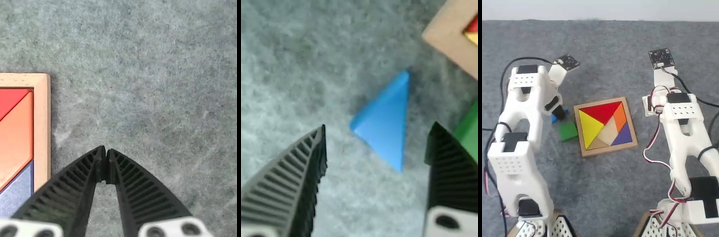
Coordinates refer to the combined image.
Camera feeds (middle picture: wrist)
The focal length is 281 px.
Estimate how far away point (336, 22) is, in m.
0.115
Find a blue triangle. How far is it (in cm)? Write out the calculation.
Position in the image: (387, 118)
Endpoints: (354, 117), (405, 121)
Size in pixels = √((405 − 354)² + (121 − 117)²) = 51 px
Actual size ≈ 2.4 cm
Distance from the camera = focal length × actual size ÷ size in pixels = 281 × 2.4 ÷ 51 = 13.2 cm
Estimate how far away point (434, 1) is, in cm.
11.1
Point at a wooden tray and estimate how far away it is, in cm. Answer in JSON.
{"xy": [457, 42], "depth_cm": 10.8}
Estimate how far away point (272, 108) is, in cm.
13.2
